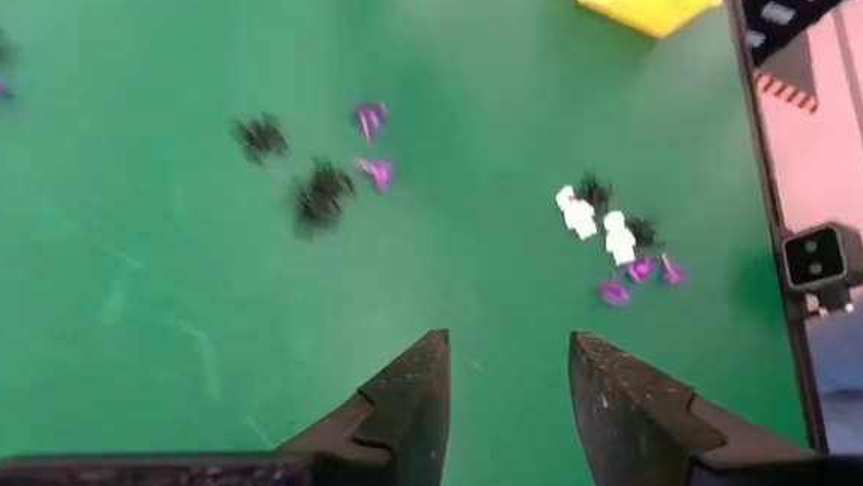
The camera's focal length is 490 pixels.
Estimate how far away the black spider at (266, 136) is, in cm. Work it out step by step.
Real span ≈ 2.2 cm
Edge pixels: (243, 145), (280, 131)
Span in the image = √((280 - 243)² + (145 - 131)²) = 40 px
Depth = focal length × real span / span in the image = 490 × 2.2 / 40 = 26.9 cm
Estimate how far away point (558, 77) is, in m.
0.379
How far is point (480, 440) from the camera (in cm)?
27.0
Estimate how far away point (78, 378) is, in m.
0.219
